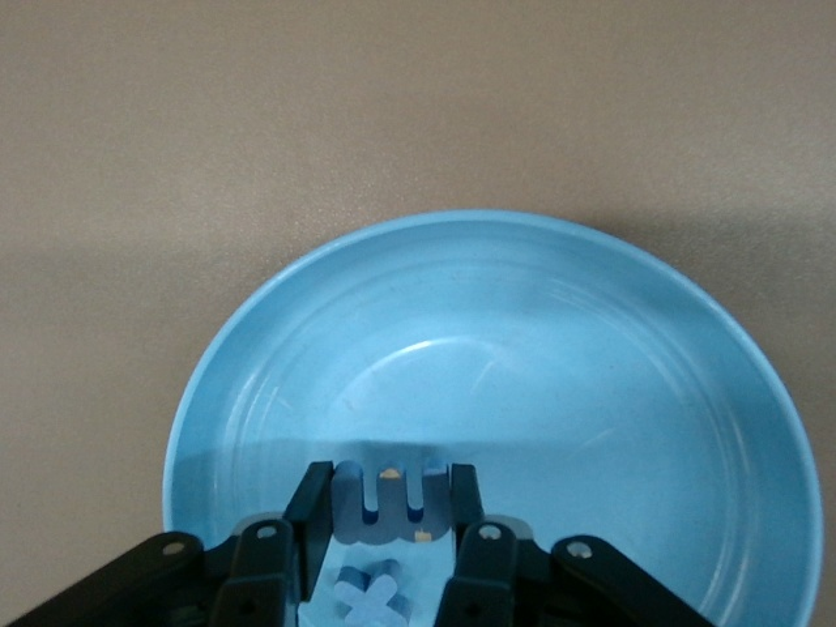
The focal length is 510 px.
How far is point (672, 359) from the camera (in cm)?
15.5
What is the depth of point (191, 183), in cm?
17.7
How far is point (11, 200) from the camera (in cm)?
18.5
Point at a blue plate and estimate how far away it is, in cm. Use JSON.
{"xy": [524, 346], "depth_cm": 16.7}
